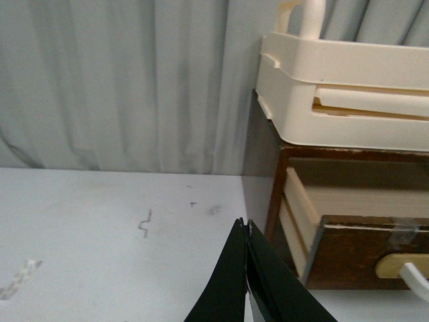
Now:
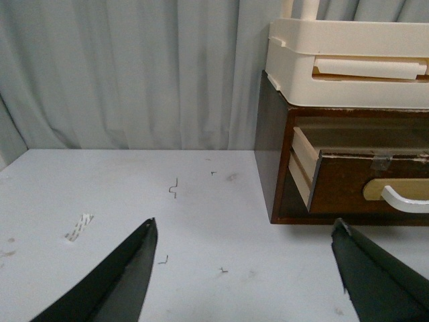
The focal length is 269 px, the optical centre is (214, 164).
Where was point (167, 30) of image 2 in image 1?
[143, 40]
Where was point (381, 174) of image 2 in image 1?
[402, 248]
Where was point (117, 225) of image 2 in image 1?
[71, 272]
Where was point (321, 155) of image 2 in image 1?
[323, 224]
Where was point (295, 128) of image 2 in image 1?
[288, 170]
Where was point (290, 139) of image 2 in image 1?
[282, 182]
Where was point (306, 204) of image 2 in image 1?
[300, 275]
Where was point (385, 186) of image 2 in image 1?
[406, 264]
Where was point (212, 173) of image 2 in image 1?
[192, 204]
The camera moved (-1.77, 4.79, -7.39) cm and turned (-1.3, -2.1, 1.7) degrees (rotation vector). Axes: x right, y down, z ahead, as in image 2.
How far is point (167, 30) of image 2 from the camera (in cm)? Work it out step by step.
Match in image 1: (143, 40)
Lens distortion: small
Without the rotation = (143, 40) rotated by (1.3, 2.1, -1.7) degrees = (149, 36)
Shift in x = 149 − 167 = -18 px
Pixels from centre = 149 − 214 = -65 px
Depth = (focal length × move right − pixels from centre × move ahead) / shift = (269 × (-1.77) − (-65) × (-7.39)) / (-18) = (-476.13 − 480.35) / (-18) = -956.48 / (-18) = 53.1 cm
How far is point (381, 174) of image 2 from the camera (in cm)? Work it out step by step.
Match in image 1: (402, 248)
Lens distortion: small
Without the rotation = (402, 248) rotated by (1.3, 2.1, -1.7) degrees = (418, 238)
Shift in y = 238 − 174 = 64 px
Pixels from centre = 238 − 164 = 74 px
Depth = (focal length × move down − pixels from centre × move ahead) / shift = (269 × 4.79 − 74 × (-7.39)) / 64 = (1288.51 − (-546.86)) / 64 = 1835.37 / 64 = 28.7 cm
